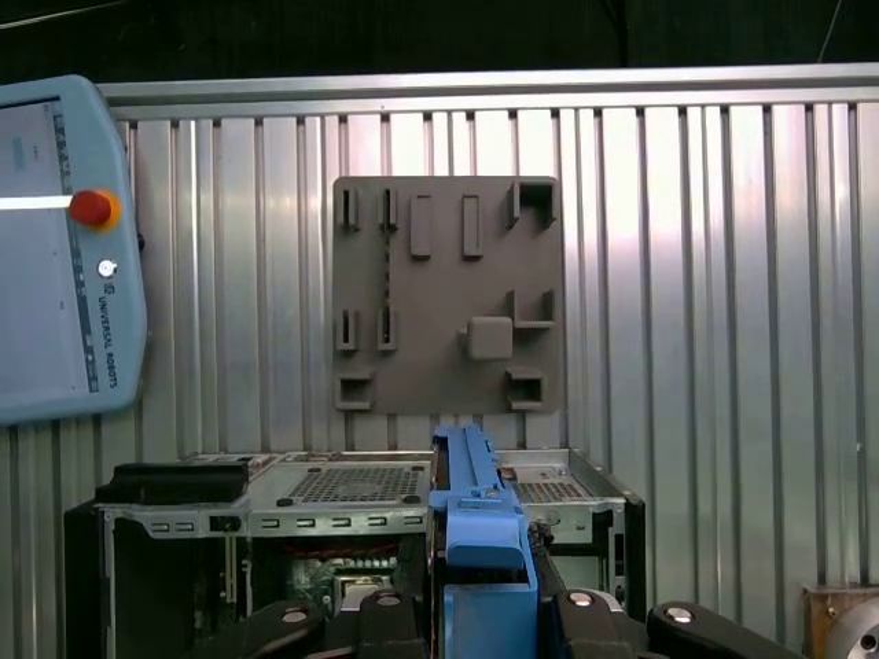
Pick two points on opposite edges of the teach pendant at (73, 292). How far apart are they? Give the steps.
Real size ≈ 29.4 cm
Endpoints: (73, 76), (73, 415)
Size in pixels = 415 − 76 = 339 px
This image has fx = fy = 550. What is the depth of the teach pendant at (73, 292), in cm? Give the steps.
Depth = focal length × real size / size in pixels = 550 × 29.4 / 339 = 47.7 cm
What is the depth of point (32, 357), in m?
0.475
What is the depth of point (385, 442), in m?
0.503
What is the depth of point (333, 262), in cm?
49.6
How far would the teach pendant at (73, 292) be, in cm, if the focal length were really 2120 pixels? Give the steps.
Depth = focal length × real size / size in pixels = 2120 × 29.4 / 339 = 183.9 cm
